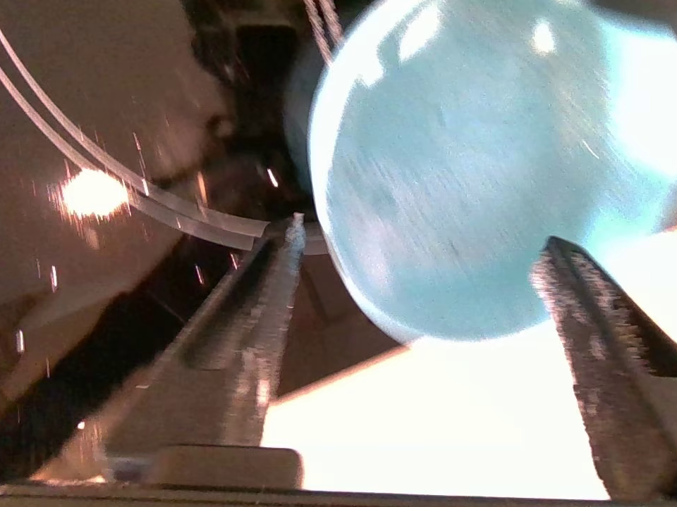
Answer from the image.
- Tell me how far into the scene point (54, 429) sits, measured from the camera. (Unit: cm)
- 20.3cm
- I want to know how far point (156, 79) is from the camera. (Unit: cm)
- 17.1cm
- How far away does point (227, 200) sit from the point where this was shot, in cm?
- 19.0cm
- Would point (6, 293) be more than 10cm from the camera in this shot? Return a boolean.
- true
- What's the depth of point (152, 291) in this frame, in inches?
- 7.5in
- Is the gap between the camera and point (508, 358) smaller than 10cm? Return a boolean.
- false
